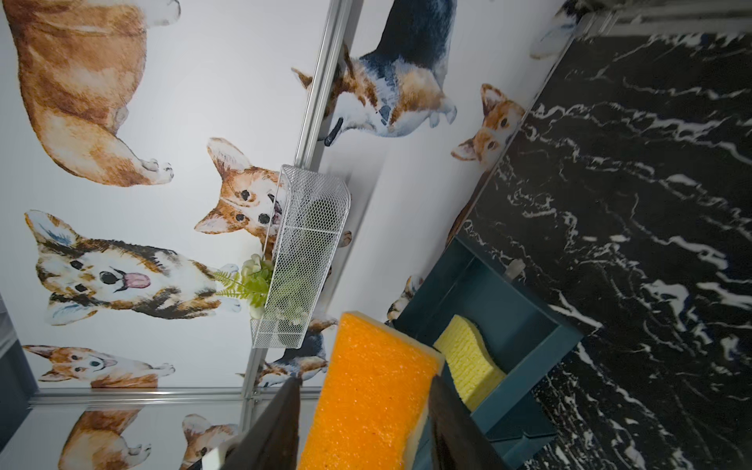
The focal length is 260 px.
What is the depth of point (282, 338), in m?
0.62
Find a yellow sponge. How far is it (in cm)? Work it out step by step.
Pixel: (476, 374)
Edges: (450, 371), (486, 349)
Size in the image = √((486 − 450)² + (371 − 349)²) = 42 px
Physical size ≈ 6.1 cm
Distance = focal length × physical size ÷ size in the image = 260 × 6.1 ÷ 42 = 37.8 cm
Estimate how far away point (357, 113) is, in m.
0.52
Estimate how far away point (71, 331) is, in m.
0.65
